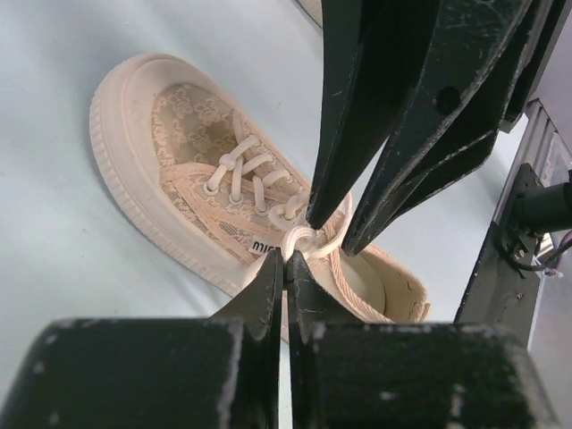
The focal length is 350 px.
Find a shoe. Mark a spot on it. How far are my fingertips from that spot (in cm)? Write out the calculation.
Where the fingertips would meet: pixel (284, 258), depth ≈ 14.9 cm
Shoe: pixel (189, 167), depth ≈ 19.4 cm
Ahead = object depth - fingertip depth = 19.4 - 14.9 = 4.5 cm
Right of the fingertips ≈ -5.3 cm
Down from the fingertips ≈ -4.5 cm
Total distance = sqrt(ahead^2 + right^2 + down^2) = sqrt(4.5^2 + (-5.3)^2 + (-4.5)^2) = 8.3 cm
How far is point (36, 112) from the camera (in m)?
0.204
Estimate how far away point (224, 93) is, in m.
0.225
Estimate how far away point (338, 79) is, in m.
0.137
